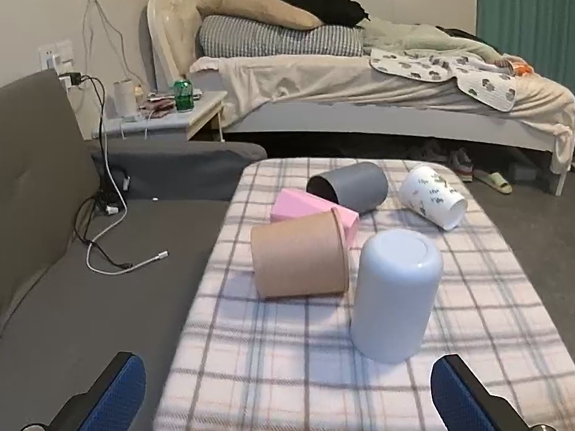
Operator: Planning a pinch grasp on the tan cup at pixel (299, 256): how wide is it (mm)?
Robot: 88 millimetres or so.
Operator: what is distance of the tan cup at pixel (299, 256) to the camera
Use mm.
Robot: About 347 millimetres from the camera.
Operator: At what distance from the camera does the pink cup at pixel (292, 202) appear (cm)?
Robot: Somewhere near 44 centimetres.
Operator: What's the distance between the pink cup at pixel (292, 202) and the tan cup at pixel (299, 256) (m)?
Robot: 0.11 metres
